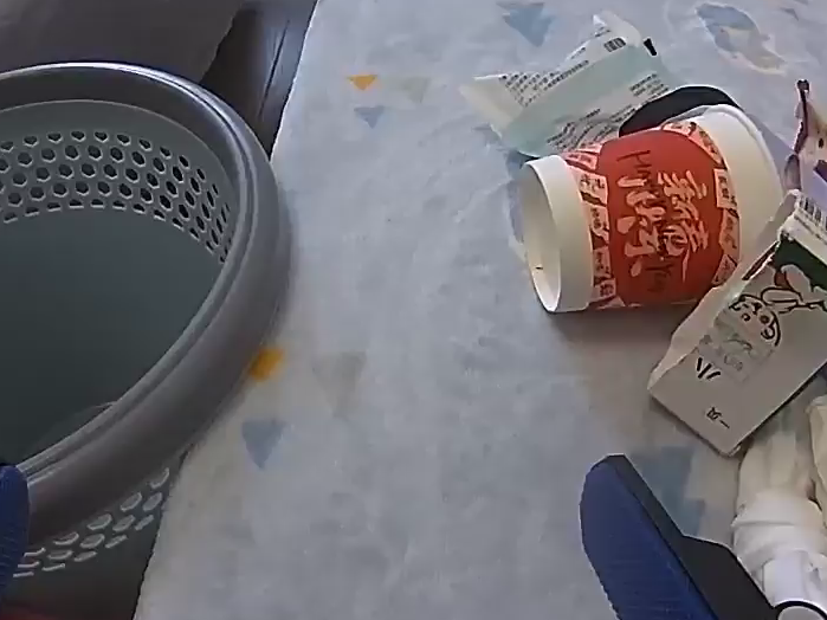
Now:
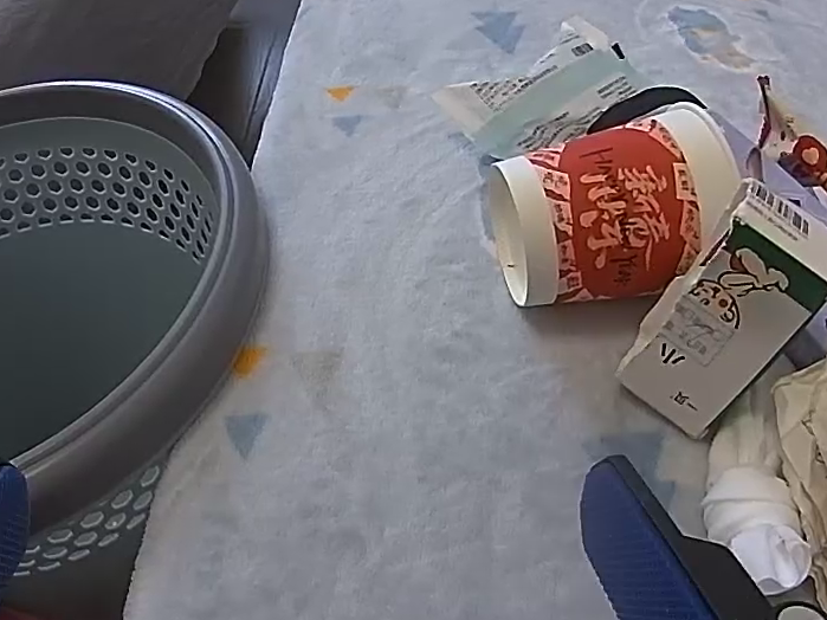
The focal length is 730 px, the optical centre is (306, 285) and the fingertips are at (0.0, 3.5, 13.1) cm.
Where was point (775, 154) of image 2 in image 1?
[813, 161]
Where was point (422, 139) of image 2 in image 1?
[448, 132]
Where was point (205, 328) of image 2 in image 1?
[221, 328]
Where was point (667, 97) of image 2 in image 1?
[703, 98]
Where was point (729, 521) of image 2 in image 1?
[760, 545]
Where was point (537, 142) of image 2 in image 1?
[568, 140]
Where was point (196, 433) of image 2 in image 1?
[211, 439]
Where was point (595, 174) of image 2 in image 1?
[633, 178]
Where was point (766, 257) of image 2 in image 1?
[811, 274]
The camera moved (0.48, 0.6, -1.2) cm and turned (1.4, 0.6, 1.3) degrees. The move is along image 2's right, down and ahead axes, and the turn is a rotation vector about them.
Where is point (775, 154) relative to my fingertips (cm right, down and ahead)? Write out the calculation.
Match in image 1: (813, 161)
Lens distortion: too large to triangulate
Depth: about 23.7 cm
Right of the camera: about 18.2 cm
Down from the camera: about -5.1 cm
Offset = (right, down, depth) - fingertips = (18.2, -5.1, 23.7) - (0.0, 3.5, 13.1) = (18.2, -8.6, 10.6) cm
Would closing now pinch that exact spot? no
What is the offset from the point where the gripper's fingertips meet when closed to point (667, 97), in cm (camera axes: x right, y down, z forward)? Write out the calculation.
Match in image 1: (703, 98)
Lens distortion: too large to triangulate
Depth: about 28.9 cm
Right of the camera: about 16.1 cm
Down from the camera: about -8.4 cm
Offset = (right, down, depth) - fingertips = (16.1, -8.4, 28.9) - (0.0, 3.5, 13.1) = (16.1, -11.9, 15.8) cm
Would closing now pinch that exact spot? no
